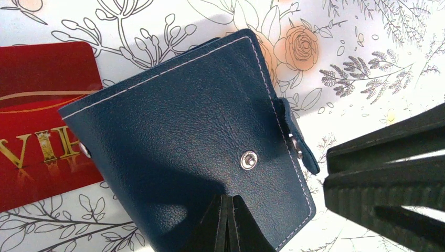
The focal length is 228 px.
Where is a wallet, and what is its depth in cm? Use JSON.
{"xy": [194, 141], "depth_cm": 8.9}
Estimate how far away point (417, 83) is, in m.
0.19
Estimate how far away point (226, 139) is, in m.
0.09
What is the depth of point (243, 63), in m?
0.09
